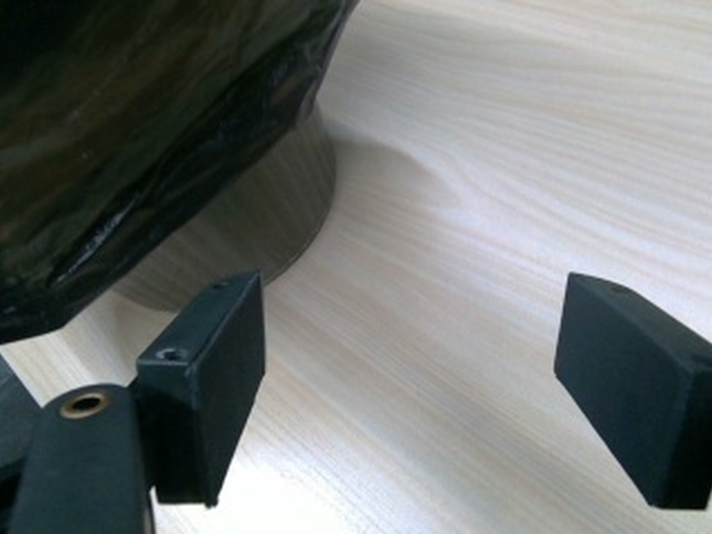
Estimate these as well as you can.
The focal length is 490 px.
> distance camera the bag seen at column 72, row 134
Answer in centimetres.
12.3
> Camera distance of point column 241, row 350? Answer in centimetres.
8.8
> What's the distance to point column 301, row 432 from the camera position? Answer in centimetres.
23.5
